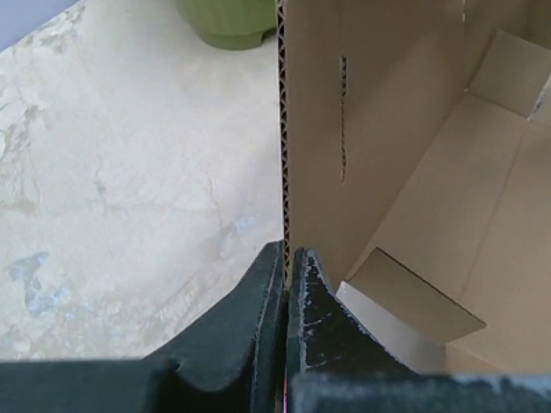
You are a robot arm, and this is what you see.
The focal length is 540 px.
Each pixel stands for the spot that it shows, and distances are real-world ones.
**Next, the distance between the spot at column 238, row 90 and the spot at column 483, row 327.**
~0.297 metres.

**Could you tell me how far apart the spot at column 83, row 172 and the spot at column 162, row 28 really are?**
~0.184 metres.

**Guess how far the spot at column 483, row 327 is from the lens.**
~0.345 metres.

